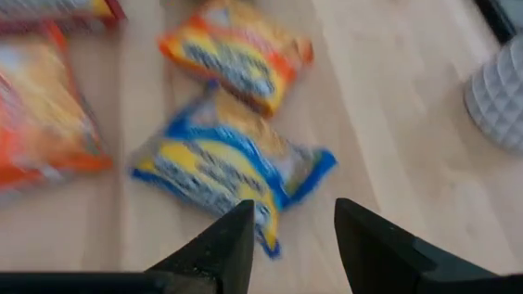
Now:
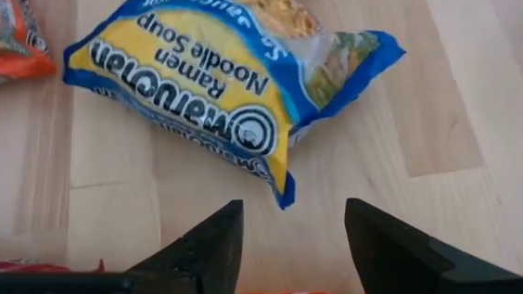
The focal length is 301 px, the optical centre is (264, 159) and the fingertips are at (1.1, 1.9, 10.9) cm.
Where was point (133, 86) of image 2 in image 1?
[181, 185]
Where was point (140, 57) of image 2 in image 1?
[187, 168]
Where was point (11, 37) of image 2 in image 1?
[91, 146]
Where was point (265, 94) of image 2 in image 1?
[263, 194]
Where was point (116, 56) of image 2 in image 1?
[171, 166]
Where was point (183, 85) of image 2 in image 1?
[214, 187]
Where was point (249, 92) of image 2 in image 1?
[254, 193]
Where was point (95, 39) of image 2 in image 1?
[158, 155]
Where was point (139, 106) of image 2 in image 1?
[183, 196]
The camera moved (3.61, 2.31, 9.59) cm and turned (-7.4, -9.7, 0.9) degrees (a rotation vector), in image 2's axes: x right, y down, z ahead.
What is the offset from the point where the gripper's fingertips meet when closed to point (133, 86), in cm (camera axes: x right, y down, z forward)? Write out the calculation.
In image 1: (181, 185)
Lens distortion: small
With the camera's turn undone = (181, 185) rotated by (7.4, 9.7, -0.9) degrees = (234, 147)
Parallax in x = 234 - 133 = 101 px
Pixels from centre = 234 - 264 = -30 px
Depth = (focal length * move right - pixels from centre * move ahead) / parallax = (301 * 3.61 - (-30) * 9.59) / 101 = (1086.61 - (-287.7)) / 101 = 1374.31 / 101 = 13.6 cm
Right of the camera = (x - centre x) * depth / focal length = (133 - 264) * 13.6 / 301 = -5.9 cm
Down from the camera = (y - centre y) * depth / focal length = (86 - 159) * 13.6 / 301 = -3.3 cm
Offset = (right, down, depth) - fingertips = (-5.9, -3.3, 13.6) - (1.1, 1.9, 10.9) = (-7.0, -5.2, 2.7) cm
Is that point where the fingertips would close? no
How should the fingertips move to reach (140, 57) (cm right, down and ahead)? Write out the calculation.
In image 1: (187, 168)
Lens distortion: small
With the camera's turn undone = (187, 168) rotated by (7.4, 9.7, -0.9) degrees = (239, 130)
Parallax in x = 239 - 140 = 99 px
Pixels from centre = 239 - 264 = -25 px
Depth = (focal length * move right - pixels from centre * move ahead) / parallax = (301 * 3.61 - (-25) * 9.59) / 99 = (1086.61 - (-239.75)) / 99 = 1326.36 / 99 = 13.4 cm
Right of the camera = (x - centre x) * depth / focal length = (140 - 264) * 13.4 / 301 = -5.5 cm
Down from the camera = (y - centre y) * depth / focal length = (57 - 159) * 13.4 / 301 = -4.5 cm
Offset = (right, down, depth) - fingertips = (-5.5, -4.5, 13.4) - (1.1, 1.9, 10.9) = (-6.6, -6.4, 2.5) cm
Is that point where the fingertips would close? no
